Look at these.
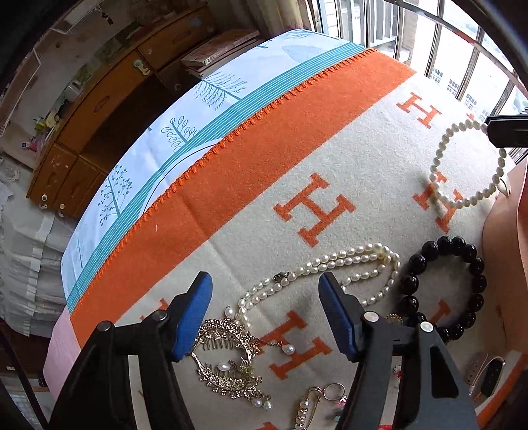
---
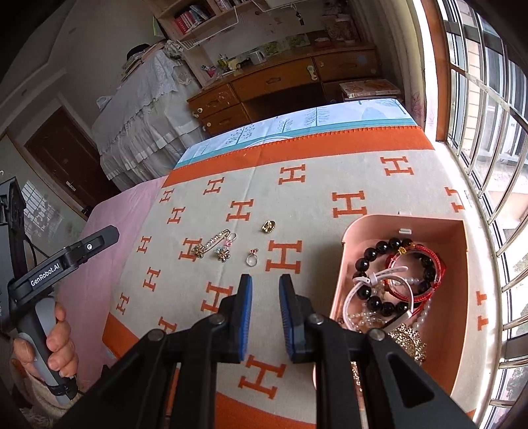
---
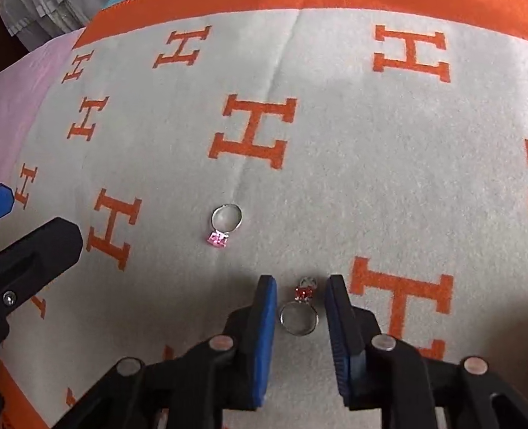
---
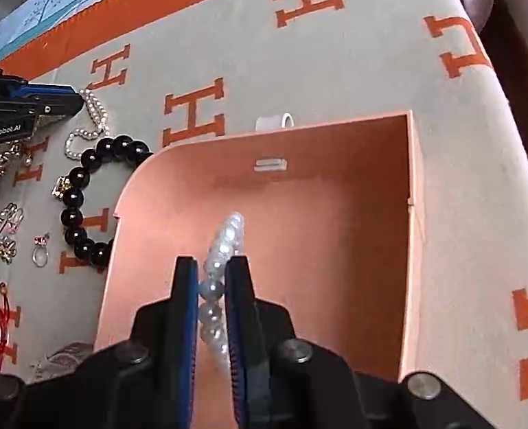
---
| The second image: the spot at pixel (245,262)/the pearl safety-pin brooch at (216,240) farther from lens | The pearl safety-pin brooch at (216,240). |
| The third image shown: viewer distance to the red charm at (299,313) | 13.0 cm. |
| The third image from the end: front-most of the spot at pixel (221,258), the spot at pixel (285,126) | The spot at pixel (221,258). |
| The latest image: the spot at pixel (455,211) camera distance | 17.2 cm. |
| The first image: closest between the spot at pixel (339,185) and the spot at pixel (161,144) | The spot at pixel (339,185). |
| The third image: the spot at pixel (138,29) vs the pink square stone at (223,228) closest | The pink square stone at (223,228). |
